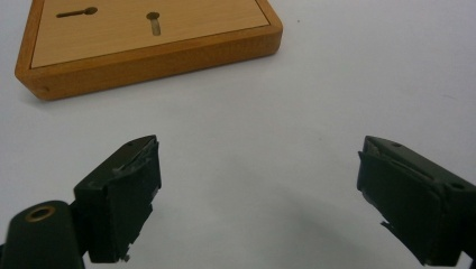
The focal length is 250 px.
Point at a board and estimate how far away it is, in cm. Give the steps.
Location: (152, 53)
Endpoints: (19, 49), (277, 49)
Span in the image = 277 - 19 = 258 px
True span ~ 16.9 cm
Depth = focal length * true span / span in the image = 250 * 16.9 / 258 = 16.4 cm
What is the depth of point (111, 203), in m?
0.062
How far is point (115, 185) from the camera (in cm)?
6.4
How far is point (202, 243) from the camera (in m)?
0.117
